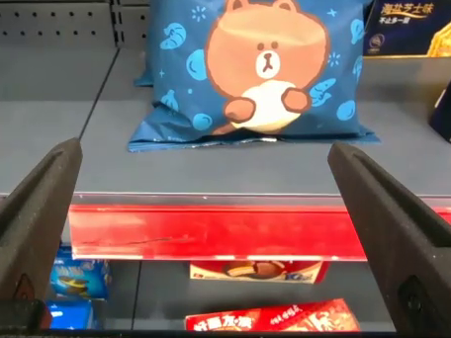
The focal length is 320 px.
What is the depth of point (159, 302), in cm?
59.2
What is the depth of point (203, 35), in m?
0.256
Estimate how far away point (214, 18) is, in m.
0.252
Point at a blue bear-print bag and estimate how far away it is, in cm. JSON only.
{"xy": [252, 72], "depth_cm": 26.8}
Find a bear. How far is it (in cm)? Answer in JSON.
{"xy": [268, 45], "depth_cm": 26.0}
